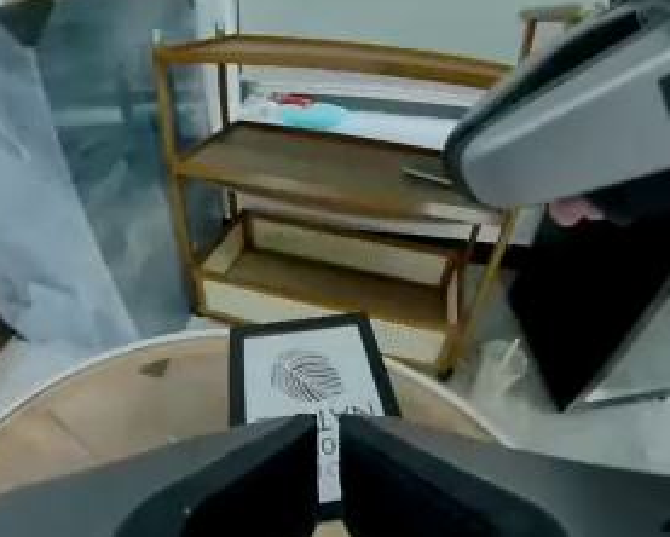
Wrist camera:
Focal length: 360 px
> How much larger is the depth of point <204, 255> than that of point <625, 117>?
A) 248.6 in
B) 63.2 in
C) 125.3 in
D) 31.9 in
D)
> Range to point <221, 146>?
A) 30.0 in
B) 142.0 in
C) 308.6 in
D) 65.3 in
A)
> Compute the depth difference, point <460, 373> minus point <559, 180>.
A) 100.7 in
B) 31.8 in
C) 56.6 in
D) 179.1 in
B)
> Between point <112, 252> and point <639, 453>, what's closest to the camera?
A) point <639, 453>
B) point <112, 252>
B)
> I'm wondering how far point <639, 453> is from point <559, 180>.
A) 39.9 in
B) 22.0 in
A)
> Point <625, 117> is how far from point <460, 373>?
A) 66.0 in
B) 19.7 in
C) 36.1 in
C)
